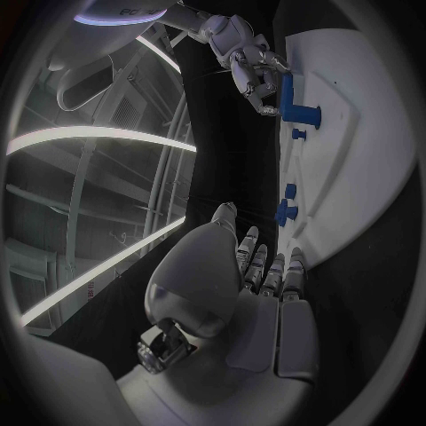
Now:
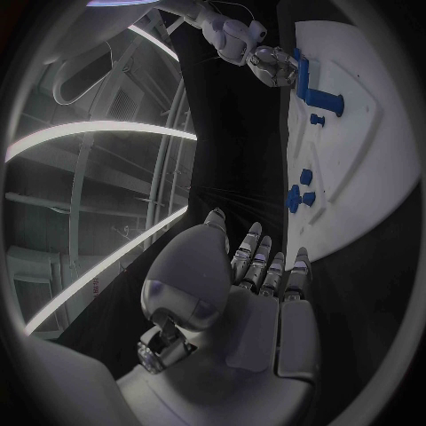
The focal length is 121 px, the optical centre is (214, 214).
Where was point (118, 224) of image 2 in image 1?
[116, 230]
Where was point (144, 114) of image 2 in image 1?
[146, 124]
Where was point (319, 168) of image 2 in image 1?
[302, 182]
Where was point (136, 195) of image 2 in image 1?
[135, 203]
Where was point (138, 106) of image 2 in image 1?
[141, 115]
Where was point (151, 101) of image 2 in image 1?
[153, 111]
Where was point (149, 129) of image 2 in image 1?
[151, 138]
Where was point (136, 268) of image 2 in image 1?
[131, 275]
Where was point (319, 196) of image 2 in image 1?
[300, 210]
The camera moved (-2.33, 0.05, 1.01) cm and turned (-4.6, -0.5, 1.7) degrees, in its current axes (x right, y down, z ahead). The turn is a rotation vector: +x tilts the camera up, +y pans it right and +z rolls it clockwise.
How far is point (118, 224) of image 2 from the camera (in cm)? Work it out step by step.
Match in image 1: (116, 230)
Lens distortion: too large to triangulate
Depth ~ 201.4 cm
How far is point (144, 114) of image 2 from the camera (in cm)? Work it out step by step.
Match in image 1: (146, 124)
Lens distortion: too large to triangulate
Depth ~ 208.9 cm
